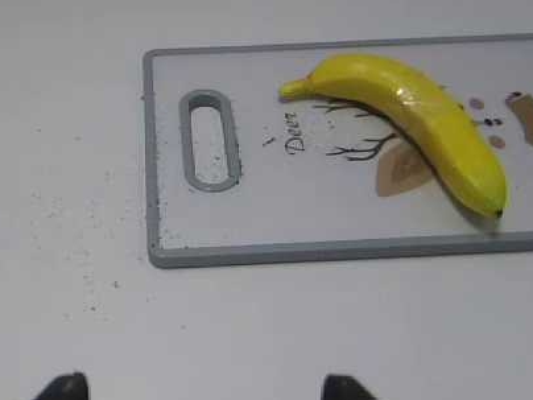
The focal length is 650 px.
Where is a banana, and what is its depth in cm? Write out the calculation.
Location: (395, 89)
Opposite edges: (318, 64), (504, 175)
Size in the image = √((504 - 318)² + (175 - 64)²) = 217 px
True size ≈ 16.0 cm
Distance = focal length × true size / size in the image = 650 × 16.0 / 217 = 47.9 cm
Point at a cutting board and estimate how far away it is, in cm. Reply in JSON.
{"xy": [310, 178], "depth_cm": 45.3}
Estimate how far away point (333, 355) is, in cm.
37.1
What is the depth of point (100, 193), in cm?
45.9
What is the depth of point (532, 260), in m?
0.410
